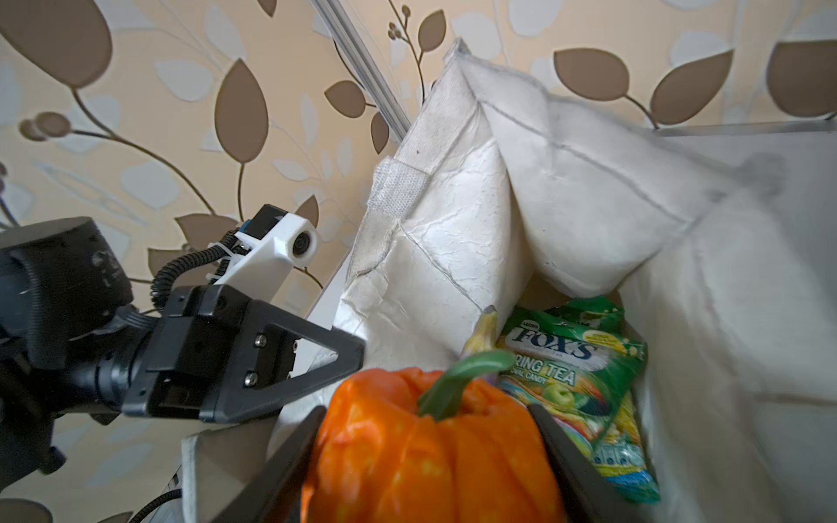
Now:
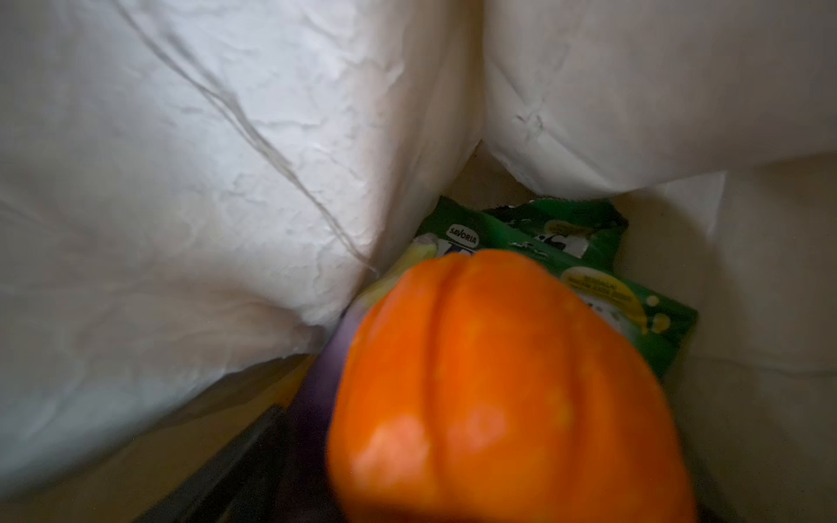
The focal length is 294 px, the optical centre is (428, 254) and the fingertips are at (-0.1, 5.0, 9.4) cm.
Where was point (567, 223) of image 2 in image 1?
[591, 312]
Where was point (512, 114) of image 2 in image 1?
[544, 262]
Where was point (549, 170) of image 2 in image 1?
[568, 284]
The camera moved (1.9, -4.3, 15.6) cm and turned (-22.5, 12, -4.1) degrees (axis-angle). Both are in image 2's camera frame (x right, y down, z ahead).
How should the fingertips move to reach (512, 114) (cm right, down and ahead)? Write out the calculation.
Same point in image 1: (544, 262)
Lens distortion: small, but non-square pixels can throw off triangulation
Depth by eye ≈ 11.2 cm
Right of the camera ≈ 3.2 cm
Down from the camera ≈ -5.0 cm
From the fingertips = (right, down, depth) − fingertips = (3.2, -5.0, 11.2) − (-0.1, 5.0, 9.4) = (3.3, -10.0, 1.8) cm
If I closed now, would that point be between the fingertips? no
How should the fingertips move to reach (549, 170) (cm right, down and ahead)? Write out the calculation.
Same point in image 1: (568, 284)
Lens distortion: small
Without the rotation = (568, 284) rotated by (22.5, -12, 4.1) degrees = (503, 175)
Disparity in x = 503 − 549 = -46 px
Pixels from centre = 503 − 428 = 75 px
Depth = (focal length × move right − pixels from centre × move ahead) / disparity = (294 × 1.9 − 75 × 15.6) / (-46) = (558.6 − 1170) / (-46) = -611.4 / (-46) = 13.3 cm
Right of the camera ≈ 5.5 cm
Down from the camera ≈ -3.5 cm
From the fingertips = (right, down, depth) − fingertips = (5.5, -3.5, 13.3) − (-0.1, 5.0, 9.4) = (5.6, -8.5, 3.9) cm
If I closed now, would that point be between the fingertips? no
